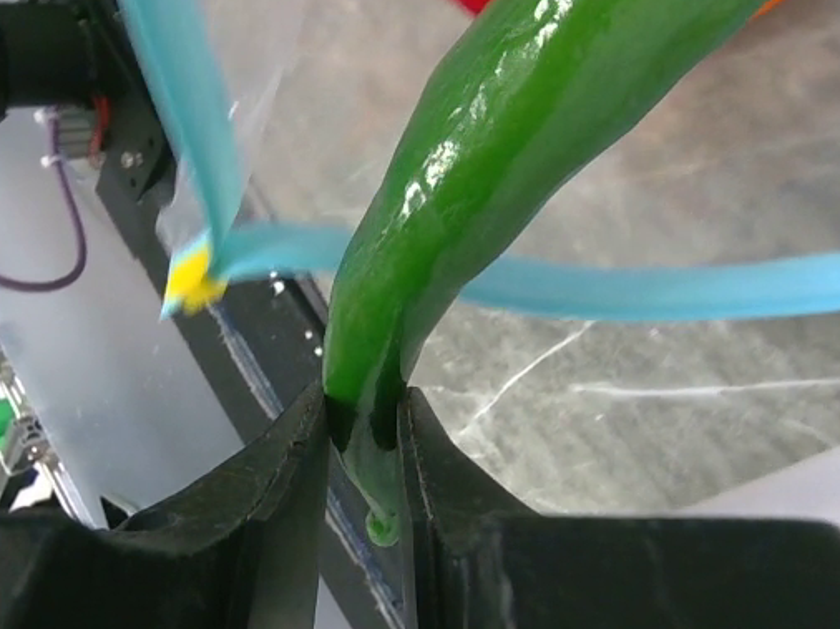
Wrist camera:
Say how far the tool tip is from the green chili @ 608,9.
=> 0.094 m
